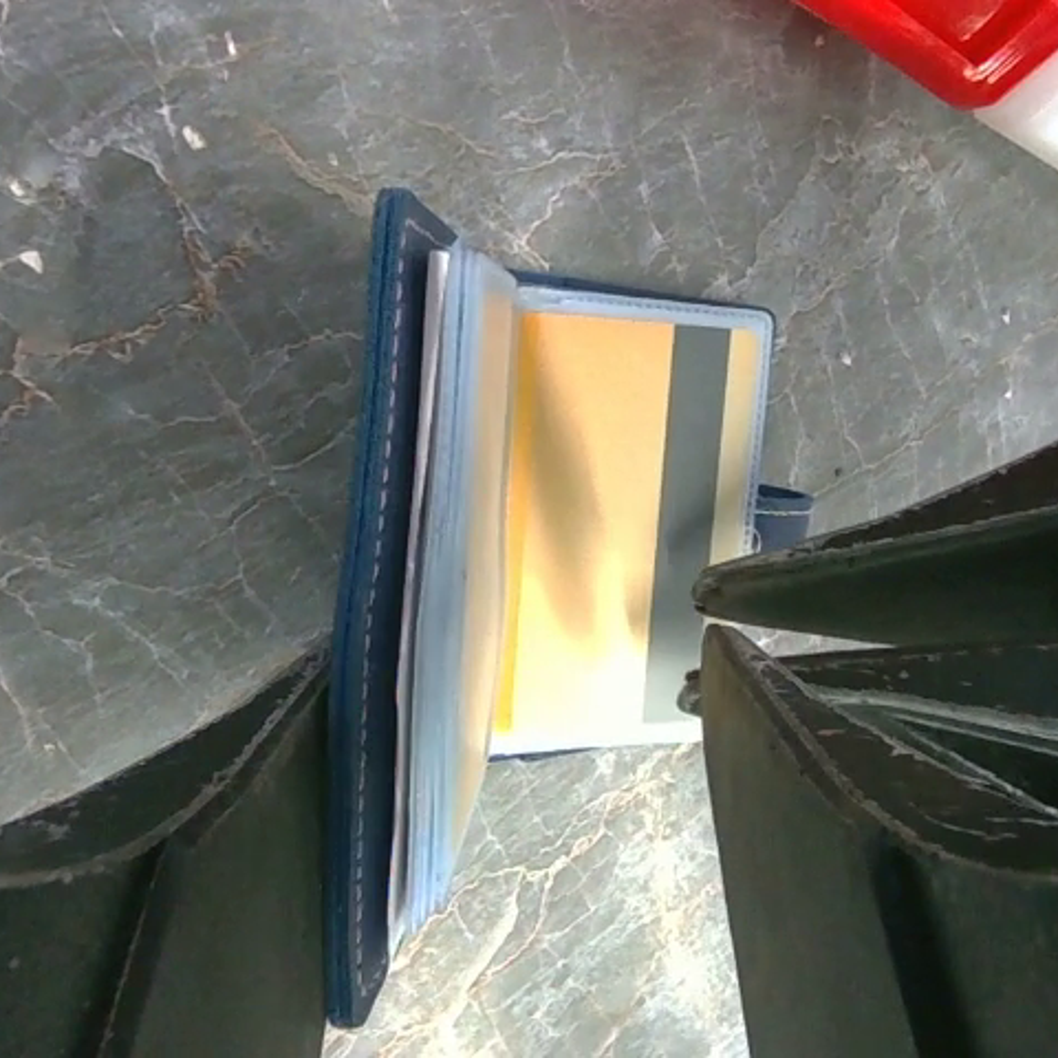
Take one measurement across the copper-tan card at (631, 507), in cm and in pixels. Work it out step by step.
Actual size ≈ 9.5 cm
Endpoints: (613, 743), (647, 299)
Size in the image = √((647 - 613)² + (743 - 299)²) = 445 px
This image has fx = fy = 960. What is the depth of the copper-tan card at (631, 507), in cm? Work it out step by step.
Depth = focal length · actual size / size in the image = 960 · 9.5 / 445 = 20.5 cm
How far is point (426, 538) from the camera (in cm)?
12.1
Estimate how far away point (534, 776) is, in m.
0.22
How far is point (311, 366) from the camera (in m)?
0.17
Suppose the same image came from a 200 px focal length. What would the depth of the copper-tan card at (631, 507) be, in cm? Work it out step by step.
Depth = focal length · actual size / size in the image = 200 · 9.5 / 445 = 4.3 cm
